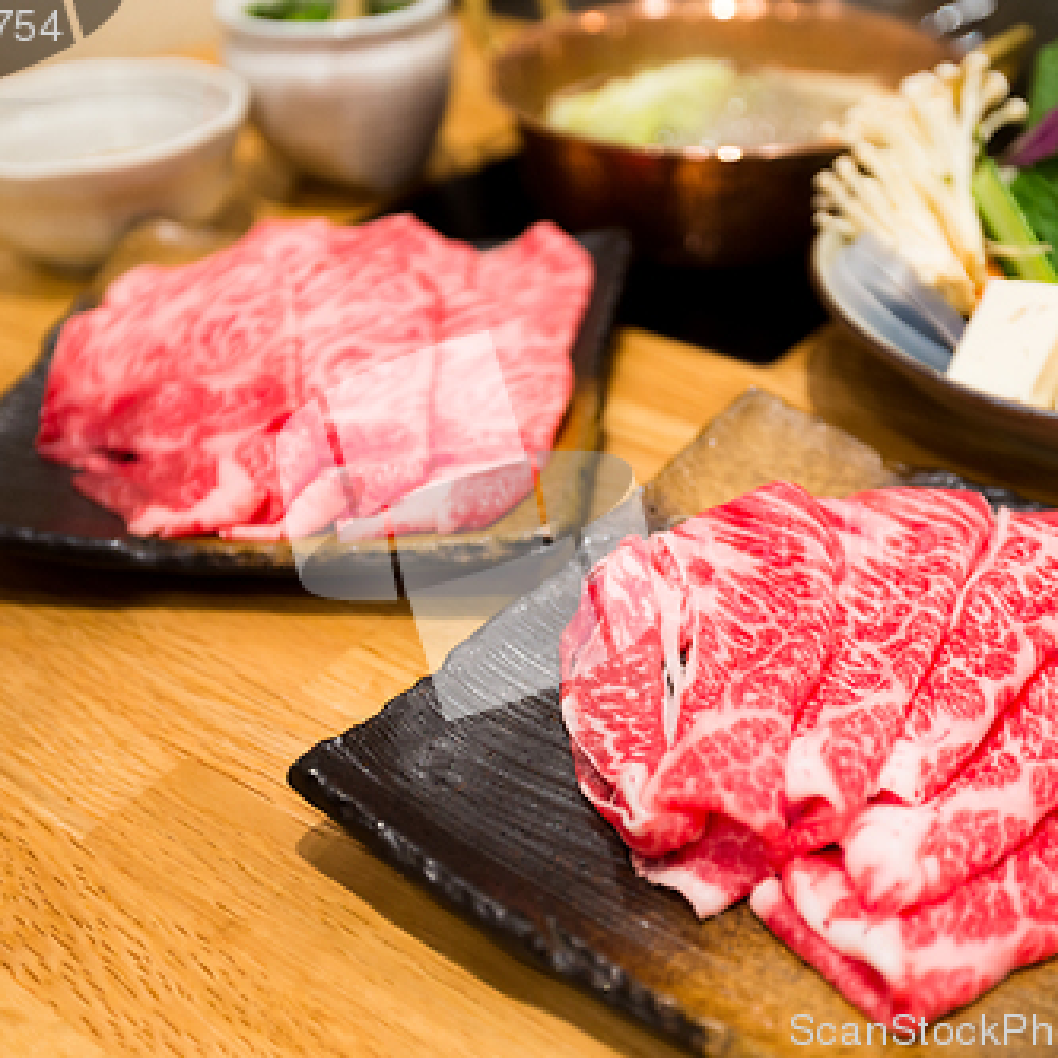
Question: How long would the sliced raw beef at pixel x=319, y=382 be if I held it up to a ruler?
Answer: about 17.8 cm

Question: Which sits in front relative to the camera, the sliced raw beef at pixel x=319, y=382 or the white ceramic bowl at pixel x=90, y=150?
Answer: the sliced raw beef

